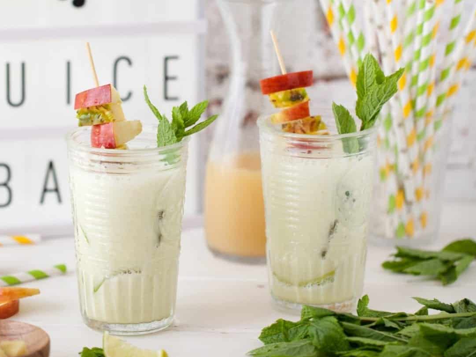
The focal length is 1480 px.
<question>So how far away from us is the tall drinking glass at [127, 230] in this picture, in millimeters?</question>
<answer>980 mm</answer>
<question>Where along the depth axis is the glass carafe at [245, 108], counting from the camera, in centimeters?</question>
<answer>113.5 cm</answer>
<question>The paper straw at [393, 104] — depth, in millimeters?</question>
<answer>1146 mm</answer>
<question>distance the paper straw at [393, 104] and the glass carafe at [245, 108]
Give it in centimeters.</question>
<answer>11.6 cm</answer>
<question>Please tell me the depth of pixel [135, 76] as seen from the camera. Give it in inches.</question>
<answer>46.8 in</answer>
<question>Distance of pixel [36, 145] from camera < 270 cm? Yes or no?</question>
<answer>Yes</answer>
